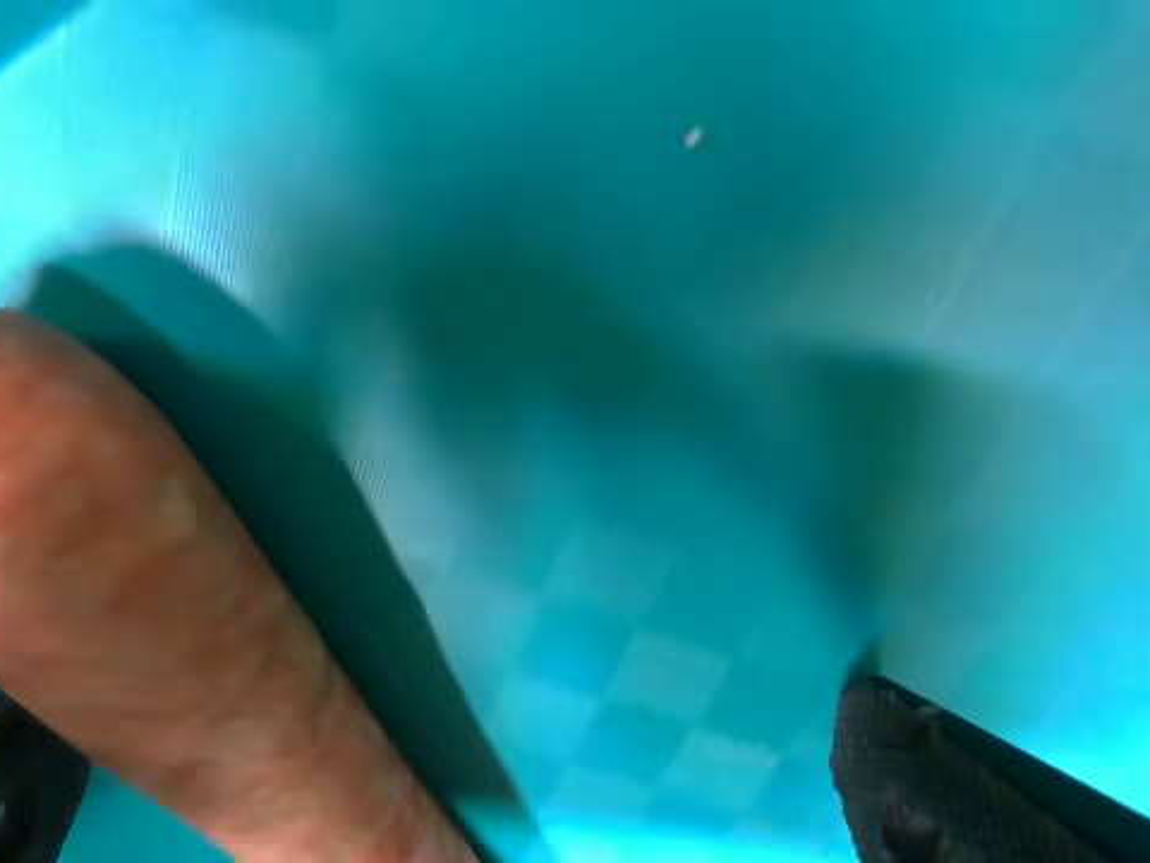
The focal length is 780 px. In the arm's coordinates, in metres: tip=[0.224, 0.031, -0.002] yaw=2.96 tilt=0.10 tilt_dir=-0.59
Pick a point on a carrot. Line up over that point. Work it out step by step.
Carrot: at (106, 600)
Where the gripper would land: (464, 673)
Gap right in the picture ≈ -0.033 m
Gap up in the picture ≈ 0.024 m
Picture right, in the arm's axes = (cos(yaw), sin(yaw)) = (cos(2.96), sin(2.96)) = (-0.984, 0.181)
Picture up, in the arm's axes = (-sin(yaw), cos(yaw)) = (-0.181, -0.984)
Move = gap right × picture right + gap up × picture up = -0.033 × (-0.984, 0.181) + 0.024 × (-0.181, -0.984) = (0.028, -0.030) m
Target = tip + move = (0.224, 0.031) + (0.028, -0.030) = (0.252, 0.001) m
Distance to move = √(0.028² + (-0.030)²) = 0.041 m
Lined up before moving (within 0.02 m)? 0.041 ≥ 0.02, so no
